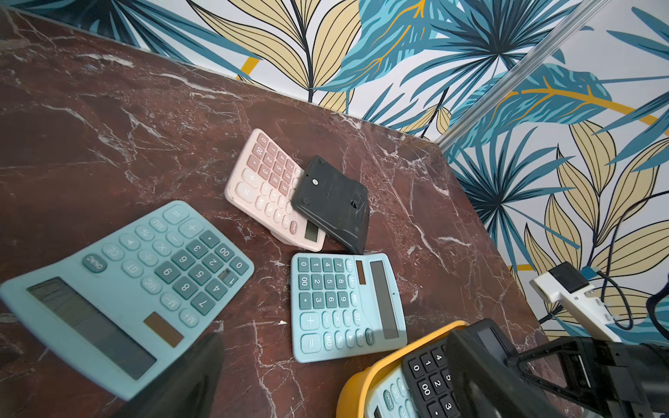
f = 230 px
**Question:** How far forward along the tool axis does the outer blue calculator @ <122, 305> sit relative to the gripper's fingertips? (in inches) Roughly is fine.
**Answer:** Approx. 3 inches

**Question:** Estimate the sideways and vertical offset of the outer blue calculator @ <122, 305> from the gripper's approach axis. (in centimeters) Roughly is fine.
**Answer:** 17 centimeters left, 7 centimeters down

